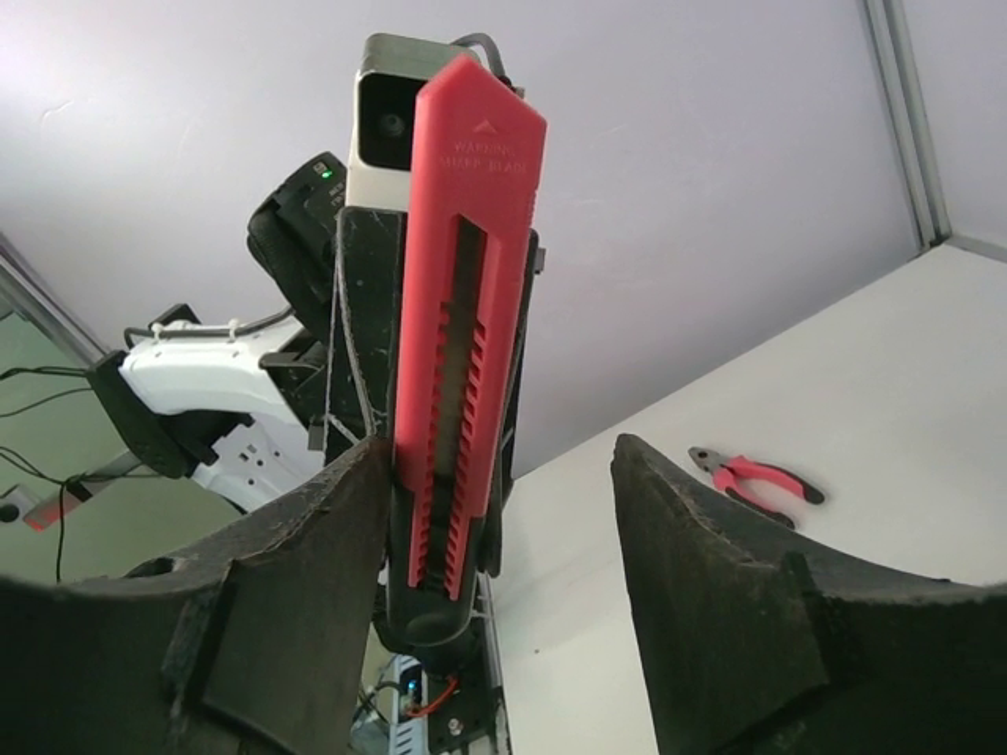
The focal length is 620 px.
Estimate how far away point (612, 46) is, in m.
0.69
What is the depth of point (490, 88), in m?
0.10
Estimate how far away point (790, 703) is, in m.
0.06
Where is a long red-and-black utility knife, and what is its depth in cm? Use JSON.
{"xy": [477, 137], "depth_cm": 10.2}
